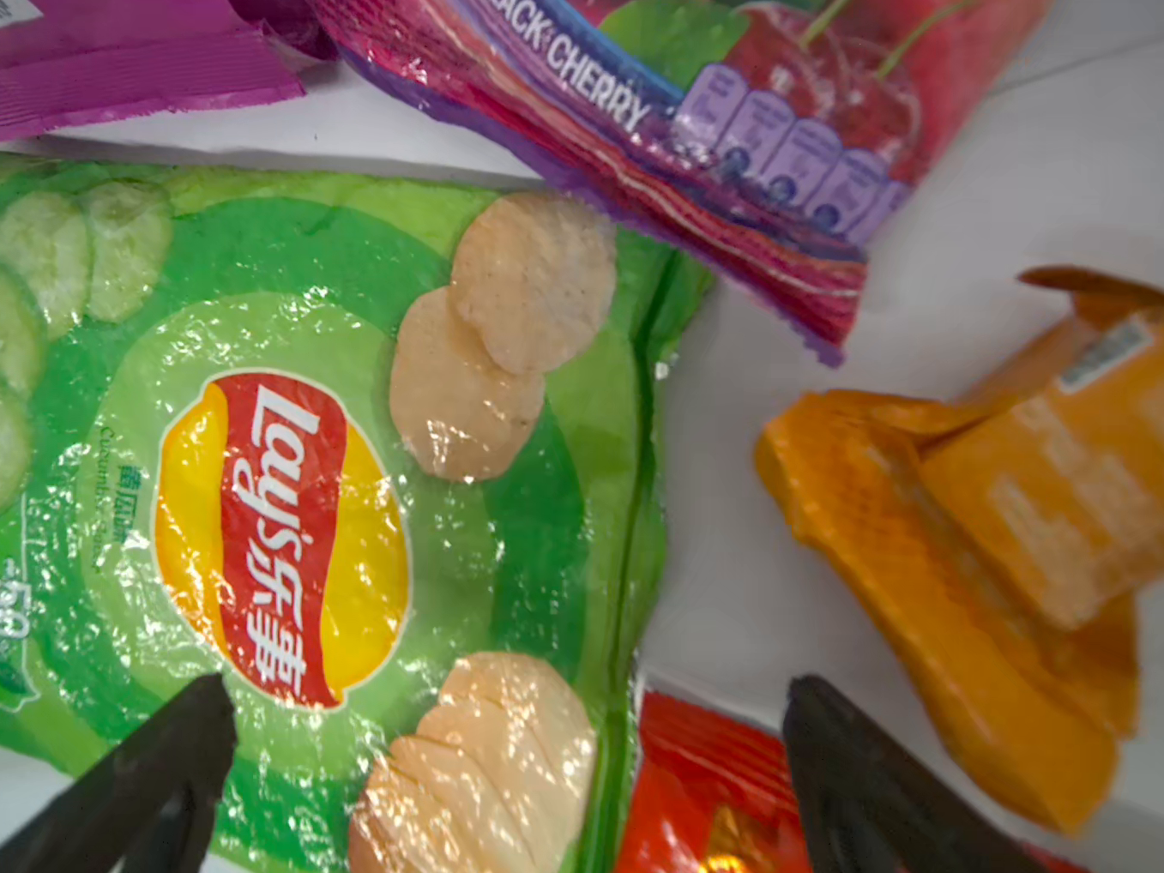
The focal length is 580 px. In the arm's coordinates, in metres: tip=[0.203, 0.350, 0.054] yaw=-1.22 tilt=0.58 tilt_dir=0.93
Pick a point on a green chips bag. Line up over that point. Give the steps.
Green chips bag: pixel (183, 509)
Spot straight below the gripper: (545, 632)
Offset right in the image ≈ -0.093 m
Offset up in the image ≈ 0.020 m
Image right, in the arm's axes = (cos(yaw), sin(yaw)) = (cos(-1.22), sin(-1.22)) = (0.344, -0.939)
Image up, in the arm's axes = (-sin(yaw), cos(yaw)) = (0.939, 0.344)
Move = offset right * image right + offset up * image up = -0.093 * (0.344, -0.939) + 0.020 * (0.939, 0.344) = (-0.013, 0.094) m
Goal = tip + move = (0.203, 0.350) + (-0.013, 0.094) = (0.190, 0.444) m
Length of the move = sqrt((-0.013)^2 + 0.094^2) = 0.095 m
Lined up already (within 0.02 m)? 0.095 >= 0.02, so no
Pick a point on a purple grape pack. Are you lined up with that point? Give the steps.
Purple grape pack: pixel (29, 16)
Spot straight below the gripper: (545, 632)
Offset right in the image ≈ -0.103 m
Offset up in the image ≈ 0.124 m
Image right, in the arm's axes = (cos(yaw), sin(yaw)) = (cos(-1.22), sin(-1.22)) = (0.344, -0.939)
Image up, in the arm's axes = (-sin(yaw), cos(yaw)) = (0.939, 0.344)
Move = offset right * image right + offset up * image up = -0.103 * (0.344, -0.939) + 0.124 * (0.939, 0.344) = (0.081, 0.139) m
Goal = tip + move = (0.203, 0.350) + (0.081, 0.139) = (0.284, 0.489) m
Length of the move = sqrt(0.081^2 + 0.139^2) = 0.161 m
Lined up (within 0.02 m)? 0.161 >= 0.02, so no
